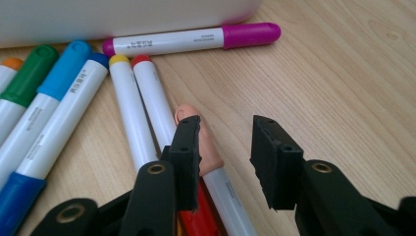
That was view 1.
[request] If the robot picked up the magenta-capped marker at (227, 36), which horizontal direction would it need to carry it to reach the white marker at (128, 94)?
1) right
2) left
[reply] 2
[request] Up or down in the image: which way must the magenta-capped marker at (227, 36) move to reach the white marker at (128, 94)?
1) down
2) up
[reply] 1
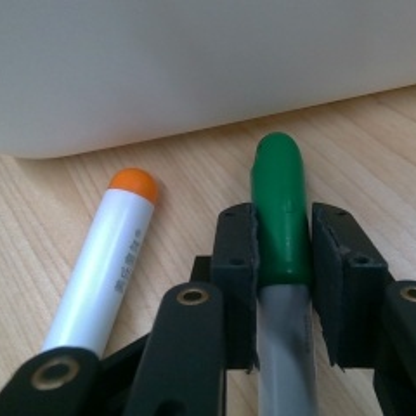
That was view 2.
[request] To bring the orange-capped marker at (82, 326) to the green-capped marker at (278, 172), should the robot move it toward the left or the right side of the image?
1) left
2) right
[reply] 2
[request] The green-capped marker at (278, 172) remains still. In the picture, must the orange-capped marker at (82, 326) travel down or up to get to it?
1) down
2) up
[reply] 2
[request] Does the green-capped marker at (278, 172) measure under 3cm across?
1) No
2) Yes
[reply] 2
